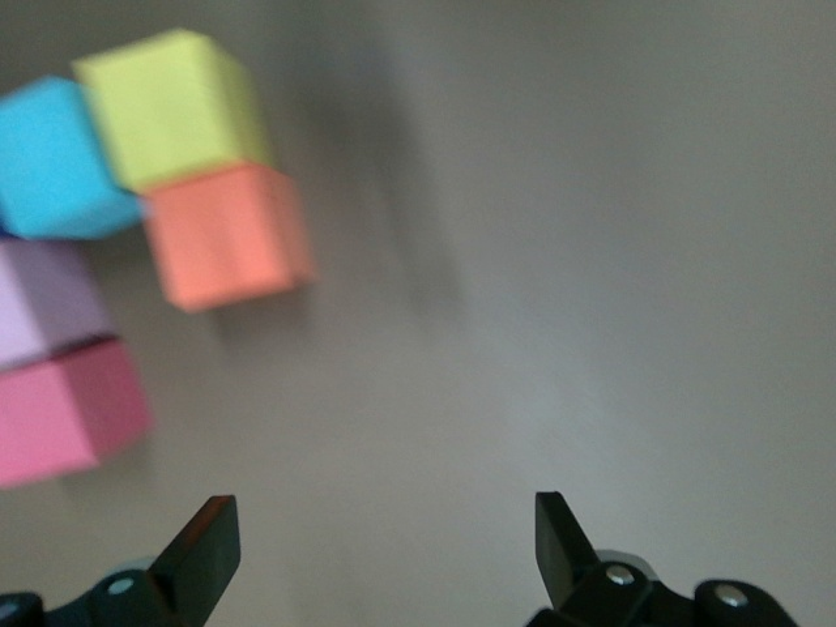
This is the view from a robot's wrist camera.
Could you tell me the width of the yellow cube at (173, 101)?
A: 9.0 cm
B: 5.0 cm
A

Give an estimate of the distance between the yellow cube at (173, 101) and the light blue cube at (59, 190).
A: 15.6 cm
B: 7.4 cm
B

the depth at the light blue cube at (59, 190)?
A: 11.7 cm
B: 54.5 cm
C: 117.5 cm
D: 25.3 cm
D

